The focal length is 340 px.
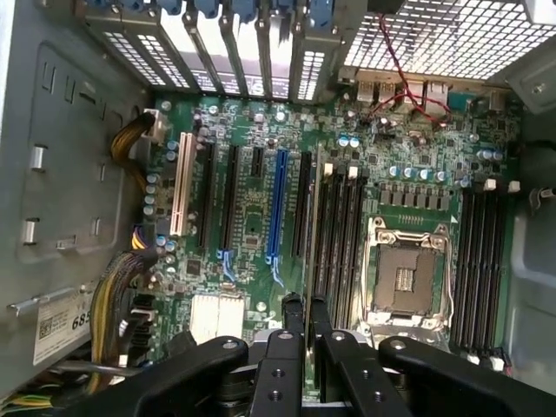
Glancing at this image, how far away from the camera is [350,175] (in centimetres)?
27.8

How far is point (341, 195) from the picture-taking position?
0.963ft

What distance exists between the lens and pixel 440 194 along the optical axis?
0.296 meters

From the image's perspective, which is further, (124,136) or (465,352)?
(465,352)

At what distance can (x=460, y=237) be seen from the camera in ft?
0.963

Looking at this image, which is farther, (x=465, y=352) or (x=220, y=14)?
(x=465, y=352)

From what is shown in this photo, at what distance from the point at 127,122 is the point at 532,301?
35.0 cm

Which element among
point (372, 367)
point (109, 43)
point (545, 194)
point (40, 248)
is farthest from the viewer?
point (545, 194)

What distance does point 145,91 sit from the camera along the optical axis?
0.946 ft

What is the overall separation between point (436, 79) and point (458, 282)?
168 millimetres

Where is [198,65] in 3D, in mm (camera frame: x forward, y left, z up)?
(242, 56, 104)

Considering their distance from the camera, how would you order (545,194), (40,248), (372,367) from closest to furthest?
1. (372,367)
2. (40,248)
3. (545,194)

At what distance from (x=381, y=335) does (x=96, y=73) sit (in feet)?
0.949

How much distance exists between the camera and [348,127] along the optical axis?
0.297m

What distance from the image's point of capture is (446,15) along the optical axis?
18.3 cm

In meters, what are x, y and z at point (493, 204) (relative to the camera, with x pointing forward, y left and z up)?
(0.292, -0.186, 0.007)

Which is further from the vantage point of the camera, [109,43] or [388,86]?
[388,86]

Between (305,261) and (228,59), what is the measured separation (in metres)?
0.169

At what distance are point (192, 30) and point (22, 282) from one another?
16.3 cm

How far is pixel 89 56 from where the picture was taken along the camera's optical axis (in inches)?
8.17

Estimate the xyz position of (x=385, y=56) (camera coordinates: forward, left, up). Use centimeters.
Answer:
(23.8, -7.6, 11.0)

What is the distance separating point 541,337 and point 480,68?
0.205 metres

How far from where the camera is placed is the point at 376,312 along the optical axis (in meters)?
0.291
